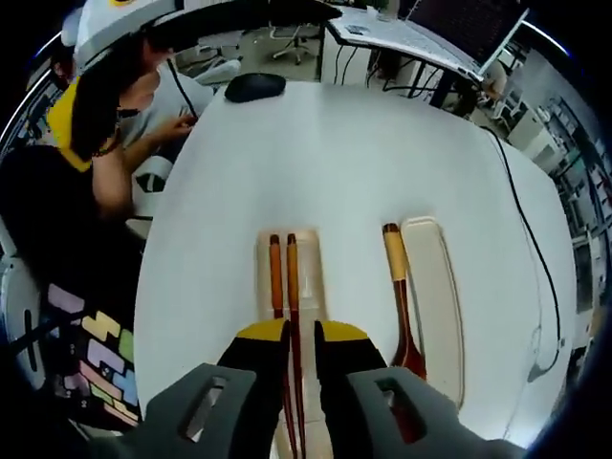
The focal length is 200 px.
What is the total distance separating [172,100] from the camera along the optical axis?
1.351 feet

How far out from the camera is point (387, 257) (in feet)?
0.58

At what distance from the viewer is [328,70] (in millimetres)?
1355

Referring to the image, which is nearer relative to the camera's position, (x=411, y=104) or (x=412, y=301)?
(x=412, y=301)

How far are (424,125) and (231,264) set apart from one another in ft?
1.13

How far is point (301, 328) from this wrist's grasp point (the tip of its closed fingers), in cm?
3.6

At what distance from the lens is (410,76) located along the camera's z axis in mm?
1177

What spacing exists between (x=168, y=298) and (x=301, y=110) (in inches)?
11.36

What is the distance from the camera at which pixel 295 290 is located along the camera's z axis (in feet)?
0.52

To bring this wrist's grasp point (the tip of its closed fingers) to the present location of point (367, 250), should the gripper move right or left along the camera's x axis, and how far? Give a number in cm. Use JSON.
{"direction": "right", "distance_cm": 4.8}

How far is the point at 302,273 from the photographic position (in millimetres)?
168

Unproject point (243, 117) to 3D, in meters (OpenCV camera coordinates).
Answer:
(-0.086, -0.162, 0.251)

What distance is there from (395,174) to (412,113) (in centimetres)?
17.0

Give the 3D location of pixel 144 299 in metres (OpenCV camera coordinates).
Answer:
(-0.164, 0.073, 0.152)

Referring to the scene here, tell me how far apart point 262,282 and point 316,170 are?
12.8 centimetres

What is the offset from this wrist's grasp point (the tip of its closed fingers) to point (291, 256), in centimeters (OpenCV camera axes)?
(-2.1, -3.3, 4.0)

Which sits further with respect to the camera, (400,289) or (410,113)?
(410,113)

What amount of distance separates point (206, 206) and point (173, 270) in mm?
75

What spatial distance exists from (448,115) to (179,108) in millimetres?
692

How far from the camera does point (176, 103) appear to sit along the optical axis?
16.62 inches

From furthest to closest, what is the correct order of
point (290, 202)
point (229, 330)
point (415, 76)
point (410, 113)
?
point (415, 76) → point (410, 113) → point (290, 202) → point (229, 330)

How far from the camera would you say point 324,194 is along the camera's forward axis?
200mm

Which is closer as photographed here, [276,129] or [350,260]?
[350,260]

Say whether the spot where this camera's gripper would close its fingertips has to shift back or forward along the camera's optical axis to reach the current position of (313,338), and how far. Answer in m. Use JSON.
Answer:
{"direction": "forward", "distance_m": 0.020}

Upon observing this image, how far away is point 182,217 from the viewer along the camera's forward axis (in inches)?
7.41

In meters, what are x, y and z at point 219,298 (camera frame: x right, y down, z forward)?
(-0.073, 0.061, 0.159)

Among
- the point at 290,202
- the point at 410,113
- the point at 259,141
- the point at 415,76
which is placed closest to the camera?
the point at 290,202
